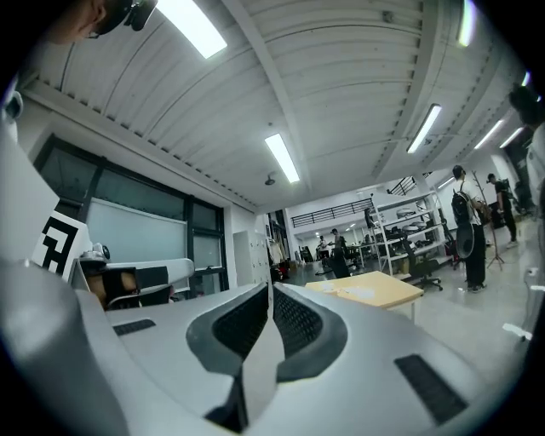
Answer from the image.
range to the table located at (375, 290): 819 millimetres
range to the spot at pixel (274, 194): 3478 millimetres
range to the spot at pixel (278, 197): 3670 millimetres
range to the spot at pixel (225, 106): 1123 millimetres
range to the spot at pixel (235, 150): 1816 millimetres
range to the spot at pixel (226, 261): 2700 millimetres
